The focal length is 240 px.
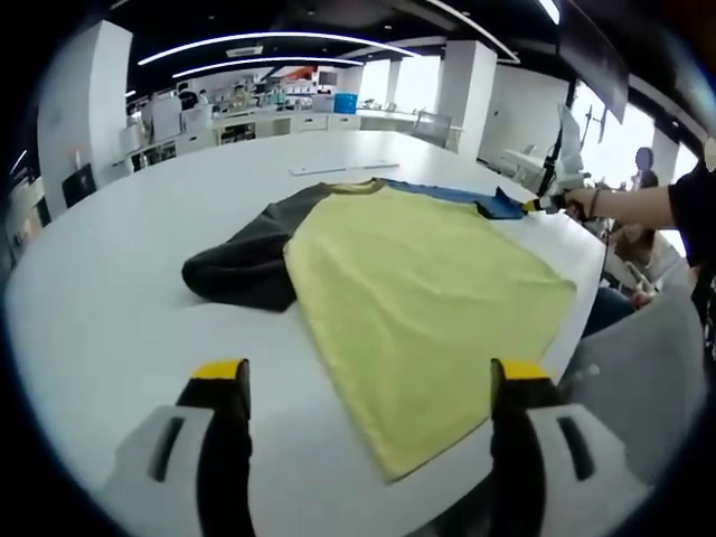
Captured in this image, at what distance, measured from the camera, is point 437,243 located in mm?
329

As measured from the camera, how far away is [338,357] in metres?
0.182

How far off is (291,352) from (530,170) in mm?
2520

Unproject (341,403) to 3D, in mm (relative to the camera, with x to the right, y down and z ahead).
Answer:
(-19, 102, 153)

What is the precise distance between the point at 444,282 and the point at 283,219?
0.241 meters

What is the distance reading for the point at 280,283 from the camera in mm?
231

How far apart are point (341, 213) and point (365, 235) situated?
7.0cm

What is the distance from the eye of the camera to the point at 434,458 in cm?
12.1

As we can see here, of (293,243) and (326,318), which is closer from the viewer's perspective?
(326,318)

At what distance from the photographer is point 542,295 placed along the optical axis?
10.33 inches

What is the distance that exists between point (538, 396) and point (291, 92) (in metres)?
6.186

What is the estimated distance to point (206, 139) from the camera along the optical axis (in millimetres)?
1599

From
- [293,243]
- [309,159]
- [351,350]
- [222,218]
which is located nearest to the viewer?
[351,350]

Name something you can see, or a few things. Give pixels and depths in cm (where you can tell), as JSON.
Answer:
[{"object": "white bench", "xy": [101, 324]}, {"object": "garment", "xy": [425, 302], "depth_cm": 23.8}]

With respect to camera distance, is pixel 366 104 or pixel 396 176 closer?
pixel 396 176

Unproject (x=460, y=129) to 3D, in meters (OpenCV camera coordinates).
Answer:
(1.471, -2.159, 3.111)

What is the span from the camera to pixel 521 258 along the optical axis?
1.076 feet

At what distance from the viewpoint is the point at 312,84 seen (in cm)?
435.0
